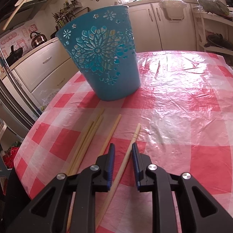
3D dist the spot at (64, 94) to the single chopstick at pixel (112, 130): 9.5 inches
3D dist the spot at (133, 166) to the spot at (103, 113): 4.2 inches
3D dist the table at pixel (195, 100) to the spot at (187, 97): 0.6 inches
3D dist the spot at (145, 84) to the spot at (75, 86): 8.5 inches
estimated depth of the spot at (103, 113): 7.6 inches
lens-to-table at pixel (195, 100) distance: 5.5 inches
